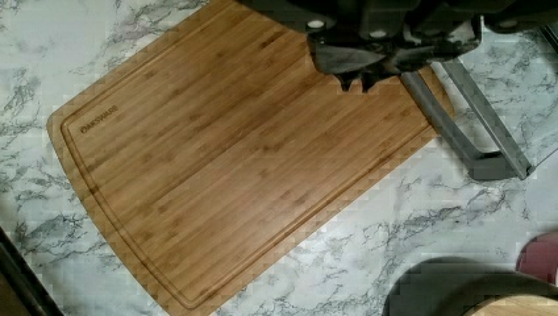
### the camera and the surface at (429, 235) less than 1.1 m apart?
yes

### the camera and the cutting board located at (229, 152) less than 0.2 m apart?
no

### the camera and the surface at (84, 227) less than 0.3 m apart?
no

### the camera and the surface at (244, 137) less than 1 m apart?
yes

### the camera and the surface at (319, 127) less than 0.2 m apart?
no

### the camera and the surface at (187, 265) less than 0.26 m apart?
no

